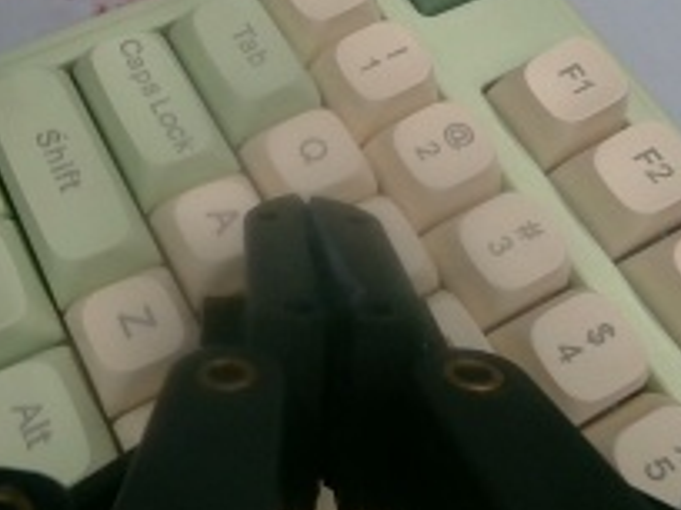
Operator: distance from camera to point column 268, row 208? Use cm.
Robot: about 10.7 cm
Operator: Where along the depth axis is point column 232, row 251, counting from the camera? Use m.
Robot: about 0.109 m
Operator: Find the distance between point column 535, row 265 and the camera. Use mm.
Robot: about 113 mm
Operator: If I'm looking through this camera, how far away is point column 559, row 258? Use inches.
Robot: about 4.5 in
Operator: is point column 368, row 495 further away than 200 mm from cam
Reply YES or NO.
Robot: NO
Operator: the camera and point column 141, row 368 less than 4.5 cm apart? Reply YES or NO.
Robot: NO
